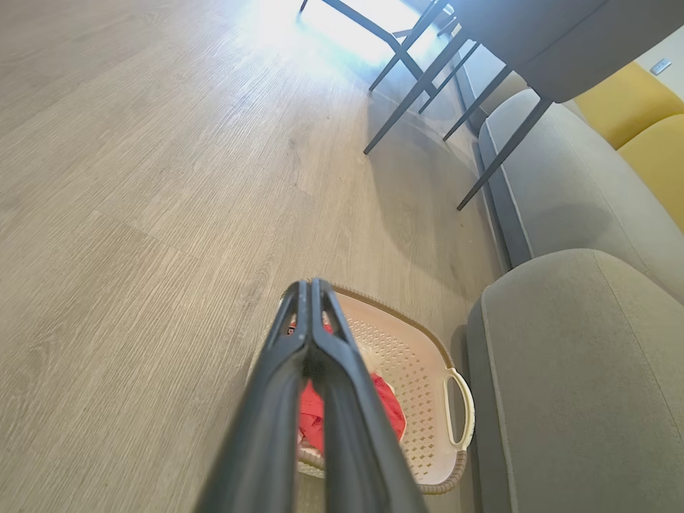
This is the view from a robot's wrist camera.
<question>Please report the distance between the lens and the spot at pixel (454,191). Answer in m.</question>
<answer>1.288</answer>
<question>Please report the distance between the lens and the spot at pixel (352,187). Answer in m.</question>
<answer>0.954</answer>
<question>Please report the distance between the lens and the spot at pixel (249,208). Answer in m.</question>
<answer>0.710</answer>
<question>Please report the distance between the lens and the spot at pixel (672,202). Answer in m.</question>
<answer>1.475</answer>
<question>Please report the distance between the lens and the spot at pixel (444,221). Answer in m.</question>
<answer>1.115</answer>
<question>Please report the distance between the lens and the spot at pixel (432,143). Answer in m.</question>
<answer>1.426</answer>
